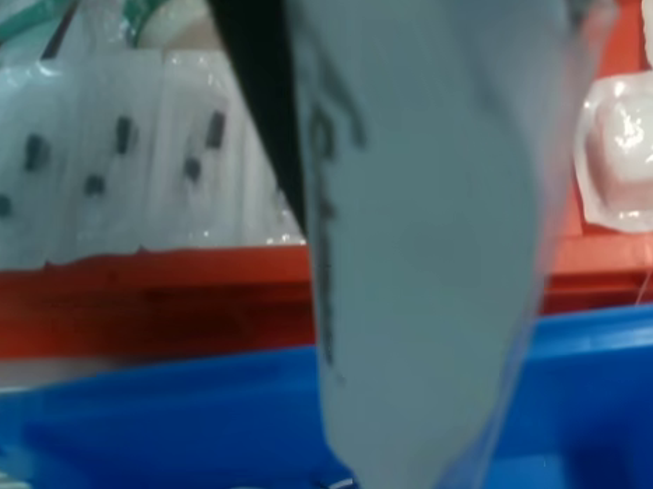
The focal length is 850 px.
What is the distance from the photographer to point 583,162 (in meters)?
0.402

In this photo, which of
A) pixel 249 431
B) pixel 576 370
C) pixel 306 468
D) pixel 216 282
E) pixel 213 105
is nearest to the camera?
pixel 576 370

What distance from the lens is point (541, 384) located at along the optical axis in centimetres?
26.7

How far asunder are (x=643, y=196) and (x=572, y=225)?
0.110ft

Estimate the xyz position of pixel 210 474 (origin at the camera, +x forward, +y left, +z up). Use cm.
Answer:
(34.1, 4.6, -9.1)

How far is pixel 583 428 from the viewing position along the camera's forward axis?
315 mm

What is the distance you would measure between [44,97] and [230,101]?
84 mm

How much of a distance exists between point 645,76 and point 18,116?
296mm

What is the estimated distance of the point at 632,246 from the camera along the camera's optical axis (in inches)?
11.81

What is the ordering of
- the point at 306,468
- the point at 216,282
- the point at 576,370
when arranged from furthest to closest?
the point at 306,468, the point at 216,282, the point at 576,370

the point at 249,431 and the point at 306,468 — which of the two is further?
the point at 306,468

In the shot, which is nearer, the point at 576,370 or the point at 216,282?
the point at 576,370

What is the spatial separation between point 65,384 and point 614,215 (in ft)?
0.818

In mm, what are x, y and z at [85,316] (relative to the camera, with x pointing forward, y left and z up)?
(354, 98, -30)

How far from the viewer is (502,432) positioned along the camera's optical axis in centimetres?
31.5

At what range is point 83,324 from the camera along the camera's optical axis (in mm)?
367

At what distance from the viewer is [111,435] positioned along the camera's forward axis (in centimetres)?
28.1

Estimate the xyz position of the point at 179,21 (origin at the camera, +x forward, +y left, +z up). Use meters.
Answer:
(0.422, 0.071, 0.108)

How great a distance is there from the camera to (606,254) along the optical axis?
0.300m

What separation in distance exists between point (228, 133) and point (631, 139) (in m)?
0.179

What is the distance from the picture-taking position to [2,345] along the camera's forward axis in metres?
0.392

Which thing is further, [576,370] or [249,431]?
[249,431]

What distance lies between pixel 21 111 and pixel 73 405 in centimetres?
18.0
